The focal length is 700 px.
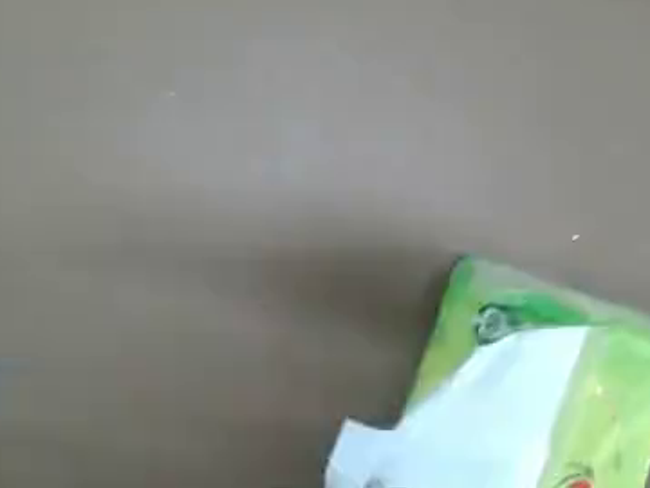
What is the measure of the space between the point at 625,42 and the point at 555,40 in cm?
3.0

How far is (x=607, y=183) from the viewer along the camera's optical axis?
292mm

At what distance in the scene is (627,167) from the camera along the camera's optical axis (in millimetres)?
291

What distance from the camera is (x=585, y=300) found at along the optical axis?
0.843 feet

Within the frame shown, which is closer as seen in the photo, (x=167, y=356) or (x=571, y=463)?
(x=571, y=463)

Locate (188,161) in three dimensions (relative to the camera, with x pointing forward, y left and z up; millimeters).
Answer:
(301, 56, 34)

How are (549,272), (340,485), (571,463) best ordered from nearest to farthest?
(340,485) < (571,463) < (549,272)

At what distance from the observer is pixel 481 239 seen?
0.969ft

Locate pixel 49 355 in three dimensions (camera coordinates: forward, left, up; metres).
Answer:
(0.307, 0.118, -0.048)

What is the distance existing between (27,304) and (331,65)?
0.535 ft

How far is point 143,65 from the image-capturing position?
0.300 m

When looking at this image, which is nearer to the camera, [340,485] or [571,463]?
[340,485]

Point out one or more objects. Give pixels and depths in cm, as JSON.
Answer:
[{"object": "yellow-green pack", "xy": [576, 412], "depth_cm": 22.6}]

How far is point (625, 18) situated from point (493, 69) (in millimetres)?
59

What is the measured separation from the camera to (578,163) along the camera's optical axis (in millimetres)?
292

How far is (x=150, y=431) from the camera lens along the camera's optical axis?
1.004ft

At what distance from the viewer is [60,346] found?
30.7 cm

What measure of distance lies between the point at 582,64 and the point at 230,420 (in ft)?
0.699
